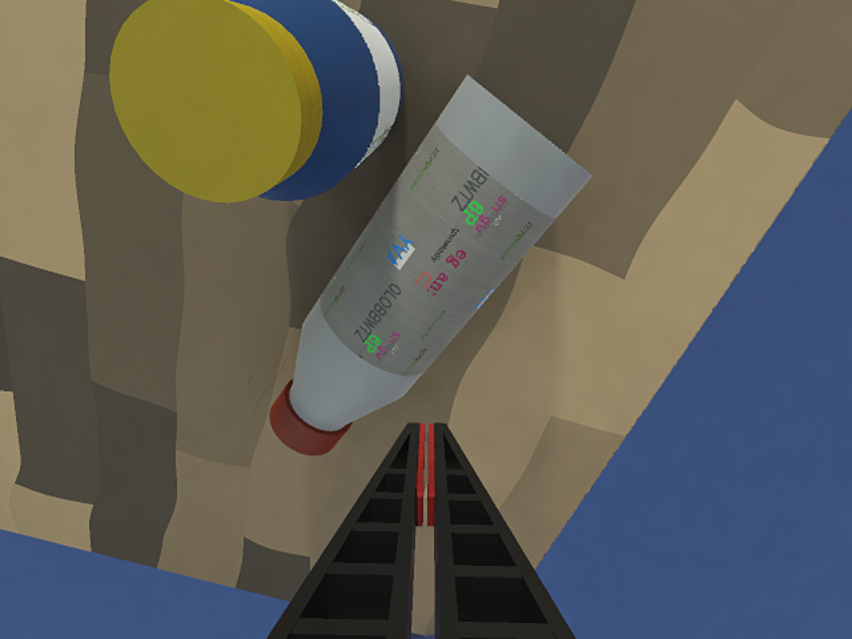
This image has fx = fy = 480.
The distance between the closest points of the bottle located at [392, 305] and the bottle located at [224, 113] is 10 millimetres.
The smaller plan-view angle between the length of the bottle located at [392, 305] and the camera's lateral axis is 55°.
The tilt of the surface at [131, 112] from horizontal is 0°.
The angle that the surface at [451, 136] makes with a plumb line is 39°.
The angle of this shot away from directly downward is 28°.
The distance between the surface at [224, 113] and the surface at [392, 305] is 76 millimetres.
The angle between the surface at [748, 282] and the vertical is 90°.
